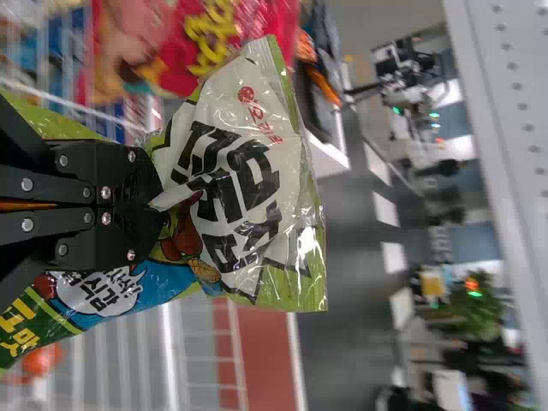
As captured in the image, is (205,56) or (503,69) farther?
(205,56)

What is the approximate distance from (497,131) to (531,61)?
0.053 m

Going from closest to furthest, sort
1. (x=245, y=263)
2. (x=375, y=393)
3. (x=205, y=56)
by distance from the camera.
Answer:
(x=245, y=263) < (x=205, y=56) < (x=375, y=393)

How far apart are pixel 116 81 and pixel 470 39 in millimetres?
334

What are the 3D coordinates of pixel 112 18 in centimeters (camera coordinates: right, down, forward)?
(-17.8, -20.0, 36.0)

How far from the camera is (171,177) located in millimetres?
173

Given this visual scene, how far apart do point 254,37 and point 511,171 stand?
0.847ft

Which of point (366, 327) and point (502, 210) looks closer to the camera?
point (502, 210)

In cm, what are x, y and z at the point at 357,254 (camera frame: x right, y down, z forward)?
(95.4, 61.5, 404.8)

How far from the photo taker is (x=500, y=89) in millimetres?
246

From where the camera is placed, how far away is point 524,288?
0.728ft

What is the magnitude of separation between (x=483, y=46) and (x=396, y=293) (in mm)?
5447

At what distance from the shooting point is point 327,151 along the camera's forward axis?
79.92 inches

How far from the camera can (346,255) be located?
3748 millimetres

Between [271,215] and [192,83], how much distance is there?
0.226m

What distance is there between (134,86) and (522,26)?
34.3 cm

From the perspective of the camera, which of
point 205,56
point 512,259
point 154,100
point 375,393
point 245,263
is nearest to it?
point 245,263

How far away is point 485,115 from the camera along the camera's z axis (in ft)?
0.815

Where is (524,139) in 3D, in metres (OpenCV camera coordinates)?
(0.173, -0.045, 0.235)

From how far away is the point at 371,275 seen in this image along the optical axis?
4.345 metres

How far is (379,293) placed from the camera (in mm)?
4508

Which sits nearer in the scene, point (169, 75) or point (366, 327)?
point (169, 75)

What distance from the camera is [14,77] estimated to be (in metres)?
0.413
